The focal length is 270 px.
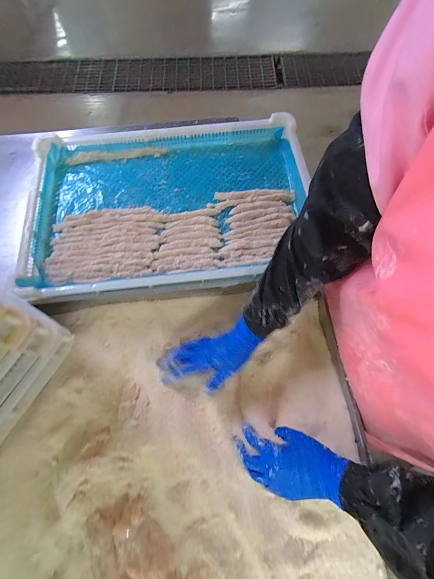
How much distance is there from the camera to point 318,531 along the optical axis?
1.340 ft

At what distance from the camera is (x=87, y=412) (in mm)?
477

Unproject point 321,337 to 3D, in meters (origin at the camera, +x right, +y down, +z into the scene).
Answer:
(0.203, 0.094, 0.524)

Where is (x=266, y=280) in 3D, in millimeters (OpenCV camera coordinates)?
(76, -14, 412)

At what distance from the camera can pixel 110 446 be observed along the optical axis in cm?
44.9

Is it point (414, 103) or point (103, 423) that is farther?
point (103, 423)

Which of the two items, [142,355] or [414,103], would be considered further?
[142,355]

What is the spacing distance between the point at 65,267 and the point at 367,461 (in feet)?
2.05

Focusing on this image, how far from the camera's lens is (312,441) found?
16.02 inches

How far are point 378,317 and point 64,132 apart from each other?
93.4 cm

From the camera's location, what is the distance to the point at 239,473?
43.9 cm

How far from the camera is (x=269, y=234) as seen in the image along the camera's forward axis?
553 millimetres

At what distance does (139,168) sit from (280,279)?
0.46 m

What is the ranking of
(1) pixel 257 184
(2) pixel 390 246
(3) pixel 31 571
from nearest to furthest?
1. (2) pixel 390 246
2. (3) pixel 31 571
3. (1) pixel 257 184

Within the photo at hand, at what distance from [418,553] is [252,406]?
269 millimetres

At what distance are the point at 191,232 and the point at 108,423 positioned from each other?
1.275 feet

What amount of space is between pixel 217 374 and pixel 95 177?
53.5cm

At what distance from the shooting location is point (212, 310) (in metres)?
0.56

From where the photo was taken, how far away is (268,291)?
0.41m

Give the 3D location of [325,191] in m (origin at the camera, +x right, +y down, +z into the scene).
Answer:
(0.128, -0.116, 0.316)

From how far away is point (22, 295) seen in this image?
0.48m

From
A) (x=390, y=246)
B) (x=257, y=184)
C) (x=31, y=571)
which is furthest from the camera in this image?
(x=257, y=184)

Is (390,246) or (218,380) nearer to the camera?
(390,246)
